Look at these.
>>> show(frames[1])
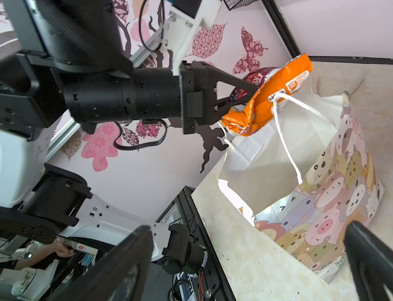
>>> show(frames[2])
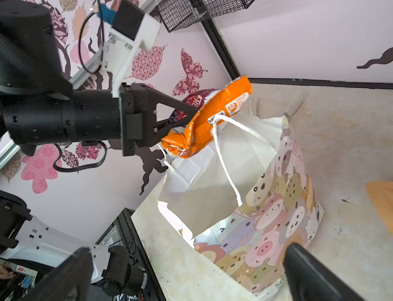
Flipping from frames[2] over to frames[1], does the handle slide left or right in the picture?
Right.
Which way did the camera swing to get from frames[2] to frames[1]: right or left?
Left.
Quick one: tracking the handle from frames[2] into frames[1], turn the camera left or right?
Right.
